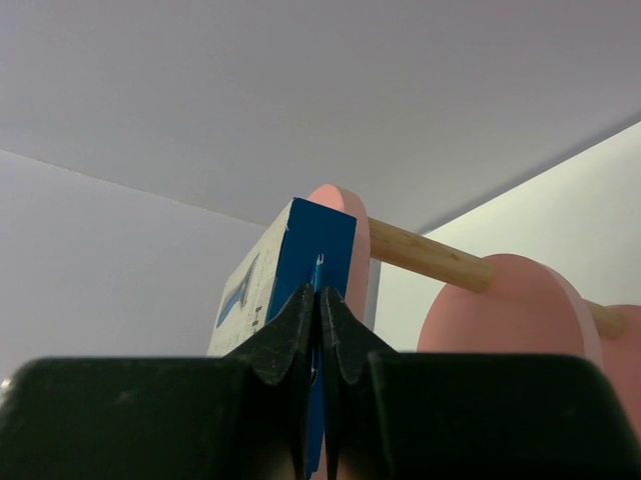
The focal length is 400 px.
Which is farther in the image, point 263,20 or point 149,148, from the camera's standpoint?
point 149,148

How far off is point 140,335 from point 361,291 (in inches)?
26.76

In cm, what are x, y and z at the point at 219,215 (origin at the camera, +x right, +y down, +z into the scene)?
(-22.1, -5.2, 88.5)

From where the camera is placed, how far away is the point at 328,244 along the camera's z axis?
0.583 ft

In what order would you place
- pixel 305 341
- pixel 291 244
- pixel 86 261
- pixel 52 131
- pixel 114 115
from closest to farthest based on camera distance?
pixel 305 341, pixel 291 244, pixel 114 115, pixel 52 131, pixel 86 261

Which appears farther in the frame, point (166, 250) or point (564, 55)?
point (166, 250)

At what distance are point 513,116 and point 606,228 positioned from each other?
17.3 cm

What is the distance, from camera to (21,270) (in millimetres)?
716

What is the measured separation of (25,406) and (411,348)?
2.495ft

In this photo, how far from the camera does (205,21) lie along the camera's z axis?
0.44m

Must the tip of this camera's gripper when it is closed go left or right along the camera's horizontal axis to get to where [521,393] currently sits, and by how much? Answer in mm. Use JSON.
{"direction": "right", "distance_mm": 19}

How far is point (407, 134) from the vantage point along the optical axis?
55.8 cm

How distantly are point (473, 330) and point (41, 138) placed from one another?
2.611ft

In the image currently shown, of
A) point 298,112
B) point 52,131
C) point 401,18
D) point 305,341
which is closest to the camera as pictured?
point 305,341

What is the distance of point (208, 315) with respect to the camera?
0.81 m

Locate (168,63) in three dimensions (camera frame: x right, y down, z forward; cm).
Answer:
(-19.4, -22.7, 50.7)

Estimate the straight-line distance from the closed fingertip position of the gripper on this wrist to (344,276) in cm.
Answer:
2.7

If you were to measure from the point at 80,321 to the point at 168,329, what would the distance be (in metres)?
0.16

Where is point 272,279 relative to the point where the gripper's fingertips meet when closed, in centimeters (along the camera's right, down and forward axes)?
(-1.7, -0.1, 2.1)

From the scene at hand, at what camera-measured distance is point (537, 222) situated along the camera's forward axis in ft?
1.80

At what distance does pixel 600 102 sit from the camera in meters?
0.45

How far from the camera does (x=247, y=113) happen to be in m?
0.57

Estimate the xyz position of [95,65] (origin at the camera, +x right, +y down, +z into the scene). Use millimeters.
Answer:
(-303, -236, 531)

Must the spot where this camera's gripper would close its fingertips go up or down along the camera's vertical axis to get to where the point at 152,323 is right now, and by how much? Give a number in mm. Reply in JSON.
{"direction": "down", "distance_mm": 146}

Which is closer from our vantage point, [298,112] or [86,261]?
[298,112]

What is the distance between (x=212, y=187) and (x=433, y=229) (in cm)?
45.0

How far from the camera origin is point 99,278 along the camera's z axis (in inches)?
29.82
